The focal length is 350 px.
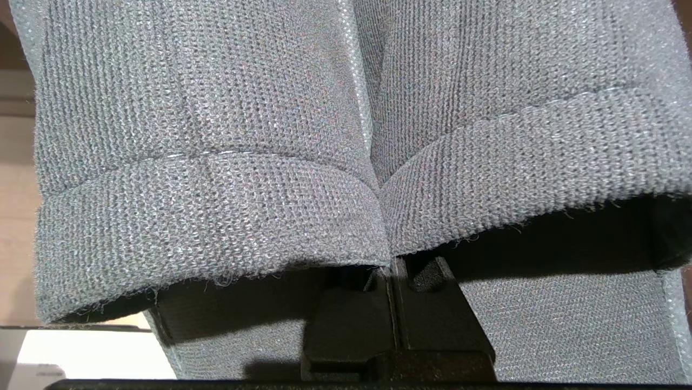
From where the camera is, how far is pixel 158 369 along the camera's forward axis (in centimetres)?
39.1

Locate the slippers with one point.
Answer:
(217,162)

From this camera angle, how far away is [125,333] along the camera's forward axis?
0.401 metres

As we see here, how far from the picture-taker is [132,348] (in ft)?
1.302

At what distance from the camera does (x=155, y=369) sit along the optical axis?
391 mm
